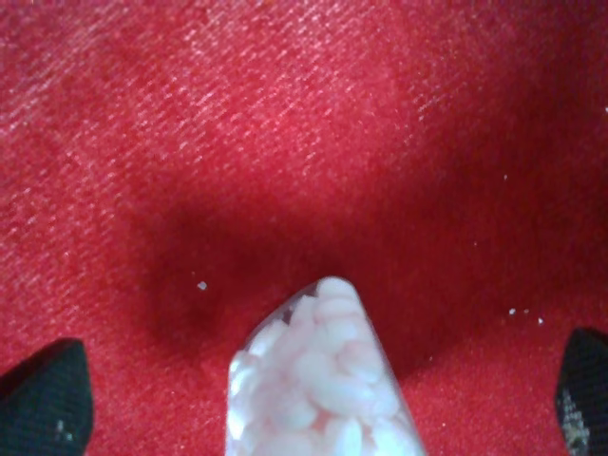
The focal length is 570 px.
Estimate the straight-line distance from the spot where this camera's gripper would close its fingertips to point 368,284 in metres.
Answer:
0.029

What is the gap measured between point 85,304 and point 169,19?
2.67 inches

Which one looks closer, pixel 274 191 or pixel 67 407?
pixel 67 407

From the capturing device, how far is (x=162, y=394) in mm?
148

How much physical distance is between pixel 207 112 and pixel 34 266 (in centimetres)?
5.3

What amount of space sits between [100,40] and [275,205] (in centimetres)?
5.0

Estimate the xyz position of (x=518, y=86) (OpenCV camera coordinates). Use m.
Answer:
(0.047, -0.033, 0.132)

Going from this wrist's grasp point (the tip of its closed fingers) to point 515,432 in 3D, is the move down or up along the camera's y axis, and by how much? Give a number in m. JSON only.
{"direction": "down", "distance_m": 0.028}

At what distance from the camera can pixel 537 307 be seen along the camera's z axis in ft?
0.500

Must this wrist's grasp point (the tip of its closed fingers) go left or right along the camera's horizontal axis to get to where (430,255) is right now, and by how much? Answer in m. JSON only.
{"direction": "right", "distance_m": 0.027}

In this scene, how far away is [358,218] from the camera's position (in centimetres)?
13.8

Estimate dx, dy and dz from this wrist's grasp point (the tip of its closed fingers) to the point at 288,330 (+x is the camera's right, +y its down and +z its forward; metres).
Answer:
(-0.008, -0.008, 0.006)

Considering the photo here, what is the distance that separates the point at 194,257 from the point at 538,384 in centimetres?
10.1

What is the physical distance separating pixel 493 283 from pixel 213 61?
0.088 m

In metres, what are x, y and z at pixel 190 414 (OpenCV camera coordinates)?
(-0.031, 0.048, 0.151)

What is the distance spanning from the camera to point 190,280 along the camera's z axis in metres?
0.138

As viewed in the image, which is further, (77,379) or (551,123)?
(551,123)

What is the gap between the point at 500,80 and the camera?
13.1 cm

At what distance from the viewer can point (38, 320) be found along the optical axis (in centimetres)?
13.7

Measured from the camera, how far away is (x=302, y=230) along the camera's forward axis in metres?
0.137

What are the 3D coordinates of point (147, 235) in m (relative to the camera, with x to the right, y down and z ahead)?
(-0.037, 0.001, 0.133)

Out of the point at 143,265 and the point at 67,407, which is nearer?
the point at 67,407

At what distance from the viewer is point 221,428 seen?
0.154 meters

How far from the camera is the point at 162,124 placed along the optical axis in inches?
4.92

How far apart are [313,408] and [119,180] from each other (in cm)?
6.5
